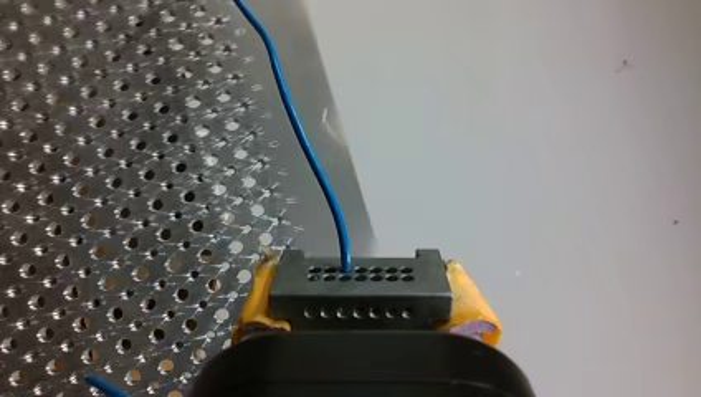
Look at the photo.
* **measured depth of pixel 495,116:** 38.4 cm
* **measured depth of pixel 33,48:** 31.1 cm
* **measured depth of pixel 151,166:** 31.9 cm
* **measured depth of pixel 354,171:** 34.7 cm
